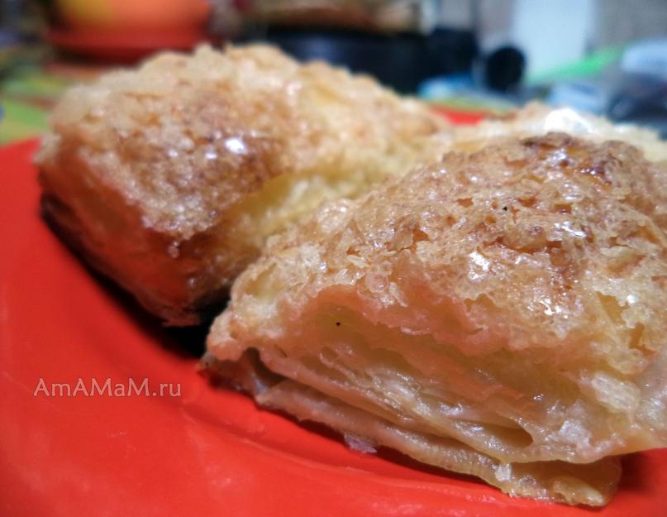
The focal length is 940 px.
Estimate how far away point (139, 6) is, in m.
0.640
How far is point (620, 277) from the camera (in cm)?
32.6
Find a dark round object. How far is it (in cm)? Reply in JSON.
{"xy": [504, 69], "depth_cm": 63.9}
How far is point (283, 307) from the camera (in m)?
0.341
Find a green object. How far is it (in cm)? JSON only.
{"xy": [579, 67], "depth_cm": 64.4}
